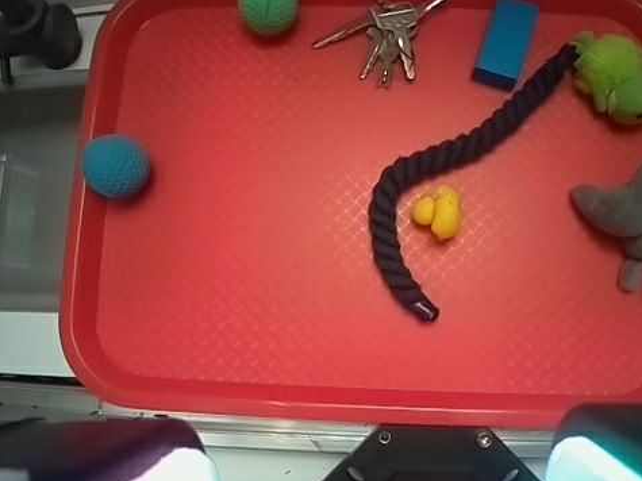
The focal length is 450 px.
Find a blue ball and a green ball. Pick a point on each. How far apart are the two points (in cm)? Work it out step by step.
Blue ball: at (116, 165), depth ≈ 28.6 cm
Green ball: at (268, 3), depth ≈ 29.9 cm
Offset across the image ≈ 15.1 cm
Depth offset = 29.9 − 28.6 = 1.3 cm
Distance = √(offset across the image² + depth offset²) = √(15.1² + 1.3²) = 15.2 cm
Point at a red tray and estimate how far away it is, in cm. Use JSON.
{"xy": [360, 396], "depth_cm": 28.8}
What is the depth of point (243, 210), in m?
0.309
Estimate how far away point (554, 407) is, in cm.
27.9
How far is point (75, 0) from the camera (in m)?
0.328
